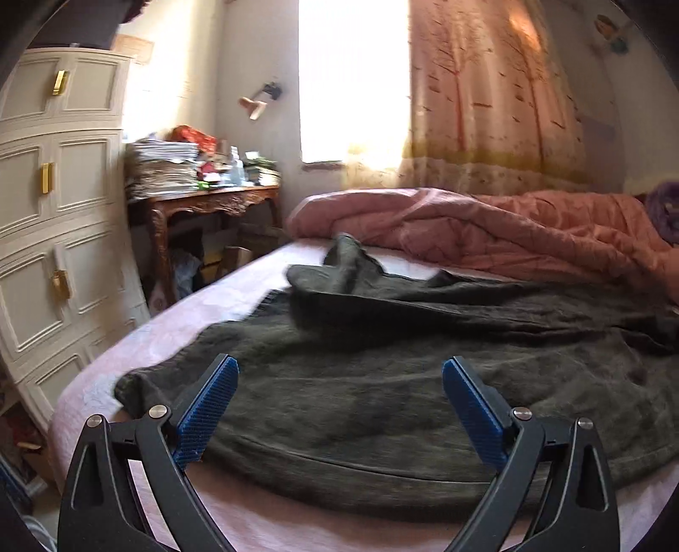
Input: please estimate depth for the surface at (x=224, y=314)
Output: about 36 centimeters
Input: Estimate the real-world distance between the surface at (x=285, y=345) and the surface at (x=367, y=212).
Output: about 57 centimeters
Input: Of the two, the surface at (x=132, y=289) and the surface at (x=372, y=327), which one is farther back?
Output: the surface at (x=132, y=289)
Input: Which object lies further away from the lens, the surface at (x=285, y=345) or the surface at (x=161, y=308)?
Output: the surface at (x=161, y=308)
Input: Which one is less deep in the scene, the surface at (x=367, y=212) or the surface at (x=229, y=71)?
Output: the surface at (x=367, y=212)
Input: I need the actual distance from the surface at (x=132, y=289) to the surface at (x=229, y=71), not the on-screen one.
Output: about 160 centimeters
